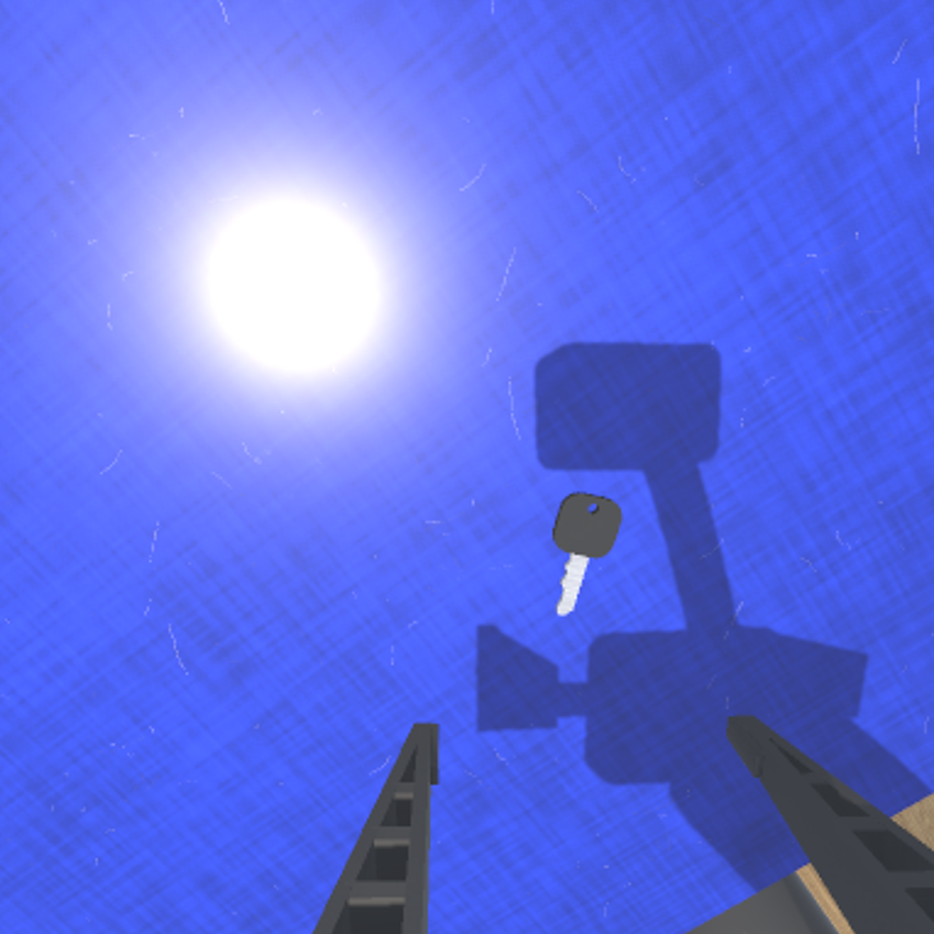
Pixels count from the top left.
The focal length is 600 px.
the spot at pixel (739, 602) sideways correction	Right: 8.3 centimeters
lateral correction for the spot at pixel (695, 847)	Right
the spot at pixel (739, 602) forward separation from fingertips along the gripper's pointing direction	9.3 centimeters
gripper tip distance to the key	9.2 centimeters
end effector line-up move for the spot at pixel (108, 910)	Left: 18.2 centimeters / down: 15.6 centimeters
